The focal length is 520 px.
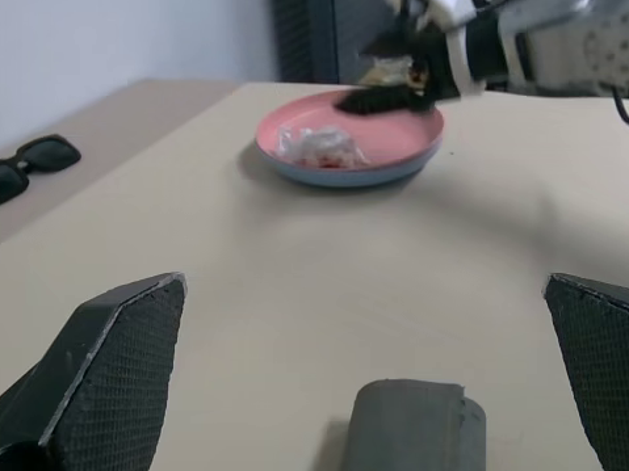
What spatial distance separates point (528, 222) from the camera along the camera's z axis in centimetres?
40.7

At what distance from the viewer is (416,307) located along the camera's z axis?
1.093 feet

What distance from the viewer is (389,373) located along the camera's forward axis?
0.943 feet

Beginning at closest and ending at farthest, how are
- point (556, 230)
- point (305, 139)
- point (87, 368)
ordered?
1. point (87, 368)
2. point (556, 230)
3. point (305, 139)

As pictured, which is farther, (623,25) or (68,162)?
(68,162)

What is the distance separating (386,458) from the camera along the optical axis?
0.677 feet

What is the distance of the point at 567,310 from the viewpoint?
3.66 inches

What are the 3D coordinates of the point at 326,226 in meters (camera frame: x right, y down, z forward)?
(0.010, -0.007, 0.424)

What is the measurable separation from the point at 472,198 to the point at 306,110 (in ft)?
0.78

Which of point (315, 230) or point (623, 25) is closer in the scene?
point (623, 25)

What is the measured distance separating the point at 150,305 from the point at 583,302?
0.239 ft

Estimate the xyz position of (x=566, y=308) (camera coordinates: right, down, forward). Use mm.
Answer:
(46, 13, 93)

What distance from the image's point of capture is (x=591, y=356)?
0.09m

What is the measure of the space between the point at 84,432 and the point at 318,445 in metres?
0.21

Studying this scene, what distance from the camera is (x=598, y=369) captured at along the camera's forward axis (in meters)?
0.08

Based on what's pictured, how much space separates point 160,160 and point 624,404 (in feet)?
1.81

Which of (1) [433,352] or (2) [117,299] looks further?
(1) [433,352]

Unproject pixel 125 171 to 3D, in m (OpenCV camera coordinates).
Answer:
(-0.203, -0.069, 0.557)

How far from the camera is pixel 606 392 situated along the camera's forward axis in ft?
0.27

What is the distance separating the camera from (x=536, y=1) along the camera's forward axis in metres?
0.35

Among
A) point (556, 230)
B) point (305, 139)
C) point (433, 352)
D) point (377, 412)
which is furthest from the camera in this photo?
point (305, 139)

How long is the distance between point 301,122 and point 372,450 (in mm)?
438

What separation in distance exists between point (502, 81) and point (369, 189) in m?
0.14
